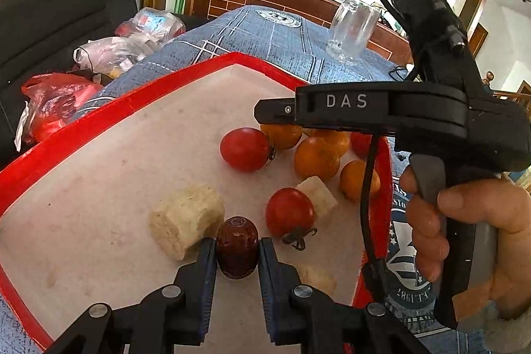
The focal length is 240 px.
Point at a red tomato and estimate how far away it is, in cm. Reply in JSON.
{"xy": [290, 211], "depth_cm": 13.1}
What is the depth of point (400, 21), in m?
0.079
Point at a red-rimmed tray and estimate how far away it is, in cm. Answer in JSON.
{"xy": [50, 148], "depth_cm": 11.6}
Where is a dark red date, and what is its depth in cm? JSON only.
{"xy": [237, 251], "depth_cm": 10.9}
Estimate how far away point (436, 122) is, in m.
0.065
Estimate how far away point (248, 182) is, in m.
0.169
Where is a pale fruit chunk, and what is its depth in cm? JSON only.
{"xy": [184, 217], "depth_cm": 11.1}
